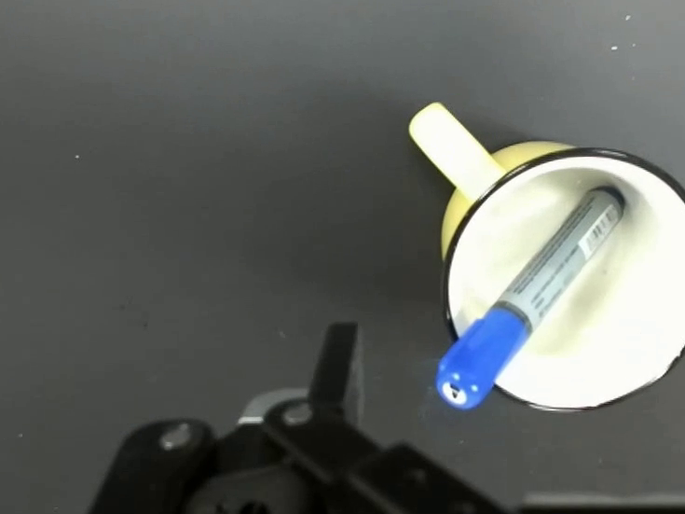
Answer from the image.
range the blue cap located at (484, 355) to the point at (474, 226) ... 4cm
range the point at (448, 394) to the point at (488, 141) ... 13cm
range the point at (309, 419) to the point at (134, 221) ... 24cm
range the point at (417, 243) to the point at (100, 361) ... 17cm
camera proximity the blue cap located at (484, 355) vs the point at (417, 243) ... the blue cap located at (484, 355)
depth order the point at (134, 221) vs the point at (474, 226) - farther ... the point at (134, 221)
